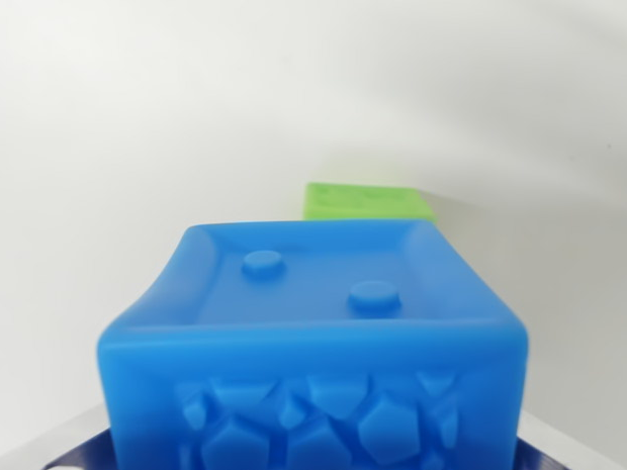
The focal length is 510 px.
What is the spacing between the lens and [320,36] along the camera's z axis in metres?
0.235

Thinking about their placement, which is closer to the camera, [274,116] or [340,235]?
[340,235]

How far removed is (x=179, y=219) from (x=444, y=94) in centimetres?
14.3

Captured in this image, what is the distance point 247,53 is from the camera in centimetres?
23.7

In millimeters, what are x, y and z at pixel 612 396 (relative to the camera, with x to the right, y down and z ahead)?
(167, 90, 285)

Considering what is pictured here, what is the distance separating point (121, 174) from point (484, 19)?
18.5 centimetres

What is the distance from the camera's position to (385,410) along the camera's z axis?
7.0cm

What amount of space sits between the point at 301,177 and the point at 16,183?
14.0cm

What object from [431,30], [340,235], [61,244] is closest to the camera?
[340,235]

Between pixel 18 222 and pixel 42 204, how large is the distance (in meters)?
0.016

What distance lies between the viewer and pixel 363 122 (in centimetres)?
24.5

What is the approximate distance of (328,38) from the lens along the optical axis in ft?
0.772

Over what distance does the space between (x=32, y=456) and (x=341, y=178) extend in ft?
0.636

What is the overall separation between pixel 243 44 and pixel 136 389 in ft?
0.650

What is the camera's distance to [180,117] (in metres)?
0.246

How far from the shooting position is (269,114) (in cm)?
24.5

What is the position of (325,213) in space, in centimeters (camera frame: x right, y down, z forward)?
(0.5, -0.8, 20.3)

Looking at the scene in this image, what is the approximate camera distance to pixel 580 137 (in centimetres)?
24.6

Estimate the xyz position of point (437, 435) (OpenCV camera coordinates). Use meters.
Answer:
(0.018, 0.029, 0.074)

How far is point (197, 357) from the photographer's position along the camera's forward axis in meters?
0.069

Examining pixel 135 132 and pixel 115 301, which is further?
pixel 115 301

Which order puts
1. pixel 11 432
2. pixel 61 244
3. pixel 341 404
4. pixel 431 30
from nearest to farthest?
pixel 341 404
pixel 431 30
pixel 61 244
pixel 11 432

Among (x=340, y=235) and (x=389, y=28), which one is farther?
(x=389, y=28)
